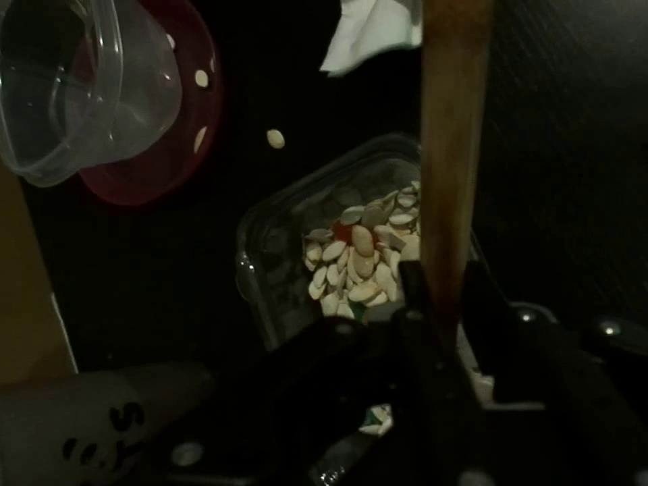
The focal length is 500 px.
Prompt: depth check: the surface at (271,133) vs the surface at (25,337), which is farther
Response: The surface at (25,337)

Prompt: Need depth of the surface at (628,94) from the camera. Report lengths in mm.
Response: 265 mm

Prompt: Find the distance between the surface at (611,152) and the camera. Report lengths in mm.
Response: 268 mm

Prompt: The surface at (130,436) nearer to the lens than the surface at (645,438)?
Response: No

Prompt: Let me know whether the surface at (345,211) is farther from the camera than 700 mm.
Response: No

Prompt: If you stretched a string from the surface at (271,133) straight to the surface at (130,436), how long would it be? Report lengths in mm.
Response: 232 mm

